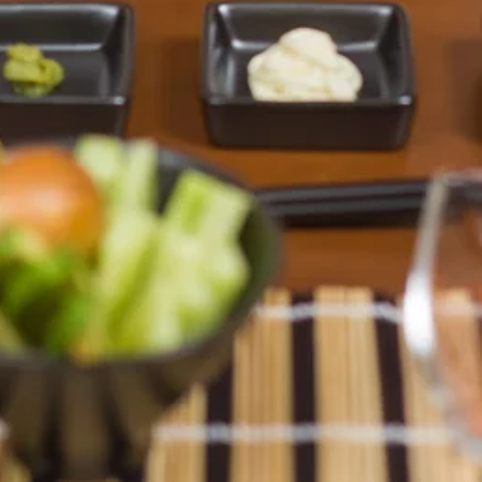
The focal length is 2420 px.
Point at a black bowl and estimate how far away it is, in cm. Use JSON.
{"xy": [99, 391], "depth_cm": 66.7}
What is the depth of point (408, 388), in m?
0.759
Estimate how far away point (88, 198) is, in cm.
68.5
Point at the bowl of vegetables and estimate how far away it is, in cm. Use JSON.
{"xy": [69, 281], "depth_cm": 65.9}
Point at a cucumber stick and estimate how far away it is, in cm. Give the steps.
Position in the image: (123, 261)
Edges: (105, 330), (138, 211)
Span in pixels = √((138 − 105)² + (330 − 211)²) = 123 px
True span ≈ 3.4 cm
Depth = focal length × true span ÷ span in pixels = 2420 × 3.4 ÷ 123 = 66.9 cm
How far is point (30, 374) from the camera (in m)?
0.658
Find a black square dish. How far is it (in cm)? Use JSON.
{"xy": [58, 40], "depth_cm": 90.3}
